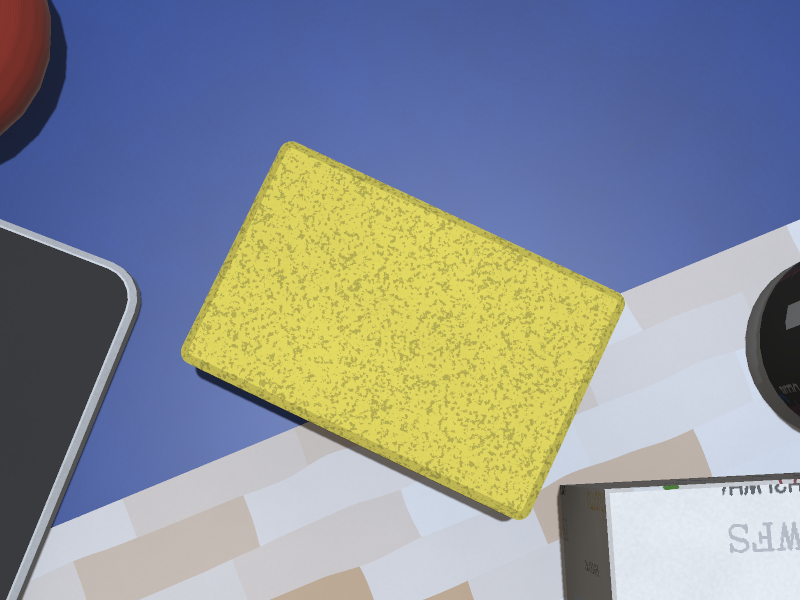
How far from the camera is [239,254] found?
317mm

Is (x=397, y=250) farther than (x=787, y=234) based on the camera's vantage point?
No

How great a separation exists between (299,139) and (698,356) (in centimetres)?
11.7

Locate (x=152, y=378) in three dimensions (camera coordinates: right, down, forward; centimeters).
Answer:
(-6.3, 2.0, 35.5)

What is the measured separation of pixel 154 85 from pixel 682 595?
0.190m

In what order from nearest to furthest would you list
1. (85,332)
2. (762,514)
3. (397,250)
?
(762,514) < (397,250) < (85,332)

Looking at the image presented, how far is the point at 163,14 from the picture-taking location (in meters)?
0.367

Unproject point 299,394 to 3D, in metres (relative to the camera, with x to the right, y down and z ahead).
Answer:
(-0.023, 0.021, 0.313)

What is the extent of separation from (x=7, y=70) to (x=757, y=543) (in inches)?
7.71

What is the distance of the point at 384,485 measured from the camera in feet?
1.153

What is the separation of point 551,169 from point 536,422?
0.079 meters

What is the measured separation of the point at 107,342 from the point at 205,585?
6.5cm

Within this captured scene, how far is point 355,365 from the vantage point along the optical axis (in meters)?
0.314

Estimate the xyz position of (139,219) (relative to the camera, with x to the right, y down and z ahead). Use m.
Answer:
(-0.067, -0.021, 0.360)

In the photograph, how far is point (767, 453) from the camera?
0.352 metres

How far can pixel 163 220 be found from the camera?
360 millimetres

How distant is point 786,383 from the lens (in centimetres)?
32.7

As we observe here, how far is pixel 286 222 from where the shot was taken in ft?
1.044

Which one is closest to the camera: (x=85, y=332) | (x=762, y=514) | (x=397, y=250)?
(x=762, y=514)

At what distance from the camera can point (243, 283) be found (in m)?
0.316

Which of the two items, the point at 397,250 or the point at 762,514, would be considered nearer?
the point at 762,514

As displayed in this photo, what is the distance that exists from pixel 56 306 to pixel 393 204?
0.093m
